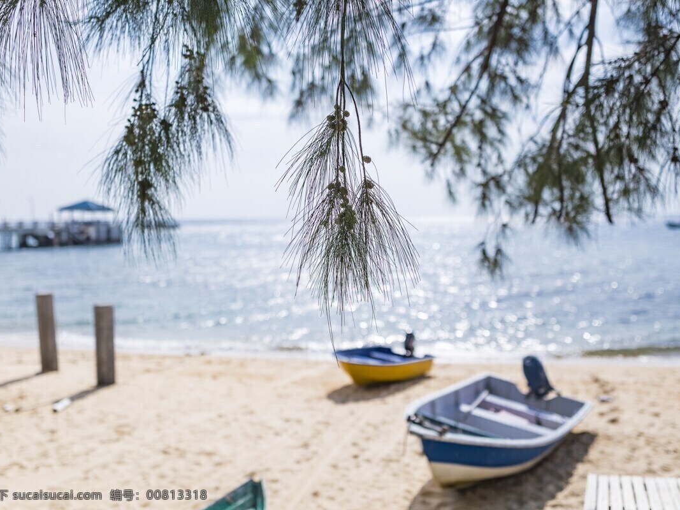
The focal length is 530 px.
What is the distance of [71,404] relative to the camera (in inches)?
244

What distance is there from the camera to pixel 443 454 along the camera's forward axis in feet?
13.5

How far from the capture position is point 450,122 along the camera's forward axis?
4.00 metres

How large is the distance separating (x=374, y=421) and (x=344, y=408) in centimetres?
61

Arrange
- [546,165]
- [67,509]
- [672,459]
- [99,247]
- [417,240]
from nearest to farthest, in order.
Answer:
[546,165]
[67,509]
[672,459]
[99,247]
[417,240]

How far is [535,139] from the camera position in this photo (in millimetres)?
3675

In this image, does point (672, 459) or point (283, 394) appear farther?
point (283, 394)

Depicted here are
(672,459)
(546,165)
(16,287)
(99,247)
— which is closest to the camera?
(546,165)

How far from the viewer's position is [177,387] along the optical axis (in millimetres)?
7399

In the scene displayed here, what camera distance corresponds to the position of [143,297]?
2014cm

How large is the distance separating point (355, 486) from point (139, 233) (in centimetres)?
353

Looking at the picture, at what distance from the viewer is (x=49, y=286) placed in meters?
22.7

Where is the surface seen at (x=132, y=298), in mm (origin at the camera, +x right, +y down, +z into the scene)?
(-7944, 1648, 20134)

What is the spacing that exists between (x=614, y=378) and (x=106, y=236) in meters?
41.8

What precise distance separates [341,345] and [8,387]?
7129 mm

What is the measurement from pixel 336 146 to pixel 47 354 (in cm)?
796

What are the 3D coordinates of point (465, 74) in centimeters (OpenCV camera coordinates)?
(97, -140, 408)

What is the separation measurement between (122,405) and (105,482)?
2073 mm

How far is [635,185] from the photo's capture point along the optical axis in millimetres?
2770

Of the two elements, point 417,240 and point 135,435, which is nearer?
point 135,435

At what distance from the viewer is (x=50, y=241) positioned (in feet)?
135

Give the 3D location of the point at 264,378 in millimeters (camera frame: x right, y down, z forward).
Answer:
(-1180, 1934, 8250)

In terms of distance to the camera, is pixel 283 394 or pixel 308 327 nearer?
pixel 283 394
